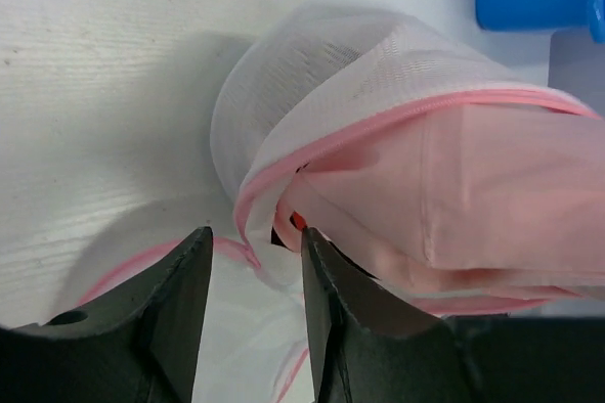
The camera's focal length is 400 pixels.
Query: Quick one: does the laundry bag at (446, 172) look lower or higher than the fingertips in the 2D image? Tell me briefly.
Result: In the 2D image, the laundry bag at (446, 172) appears higher than the fingertips.
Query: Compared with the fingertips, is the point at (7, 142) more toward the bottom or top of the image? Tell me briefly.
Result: The point at (7, 142) is nearer the top of the image than the fingertips.
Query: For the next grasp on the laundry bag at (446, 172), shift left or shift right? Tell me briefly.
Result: To center on the laundry bag at (446, 172), the arm must translate right.
